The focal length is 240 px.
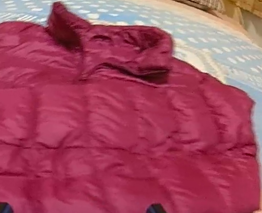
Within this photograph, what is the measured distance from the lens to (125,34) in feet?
1.317

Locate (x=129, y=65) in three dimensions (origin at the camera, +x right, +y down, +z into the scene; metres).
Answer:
(-0.001, -0.053, 0.310)

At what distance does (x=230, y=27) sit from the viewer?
3.404ft

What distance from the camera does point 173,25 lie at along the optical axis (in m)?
0.673

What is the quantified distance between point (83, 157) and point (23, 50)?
19.7 centimetres

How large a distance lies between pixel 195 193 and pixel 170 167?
29mm

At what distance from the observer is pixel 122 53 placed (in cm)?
36.2

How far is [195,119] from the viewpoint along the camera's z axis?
236mm

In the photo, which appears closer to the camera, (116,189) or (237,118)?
(116,189)

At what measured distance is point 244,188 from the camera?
17.1cm

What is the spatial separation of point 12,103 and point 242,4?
1661 millimetres

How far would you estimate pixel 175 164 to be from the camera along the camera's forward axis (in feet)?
0.587

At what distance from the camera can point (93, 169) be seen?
16.3 cm

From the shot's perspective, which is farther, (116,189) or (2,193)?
(116,189)

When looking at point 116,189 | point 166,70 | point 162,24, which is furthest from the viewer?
point 162,24

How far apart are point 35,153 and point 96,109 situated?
0.073m

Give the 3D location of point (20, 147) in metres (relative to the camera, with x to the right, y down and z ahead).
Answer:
(-0.082, 0.029, 0.161)

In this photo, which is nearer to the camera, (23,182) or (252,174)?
(23,182)

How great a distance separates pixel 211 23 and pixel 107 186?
3.185 ft

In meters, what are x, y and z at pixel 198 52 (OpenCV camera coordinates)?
(0.156, -0.124, 0.519)

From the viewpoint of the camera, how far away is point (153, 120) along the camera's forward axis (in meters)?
0.220

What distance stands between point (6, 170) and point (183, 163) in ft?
0.438

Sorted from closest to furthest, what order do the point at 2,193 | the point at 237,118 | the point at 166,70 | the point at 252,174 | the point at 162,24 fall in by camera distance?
the point at 2,193 → the point at 252,174 → the point at 237,118 → the point at 166,70 → the point at 162,24
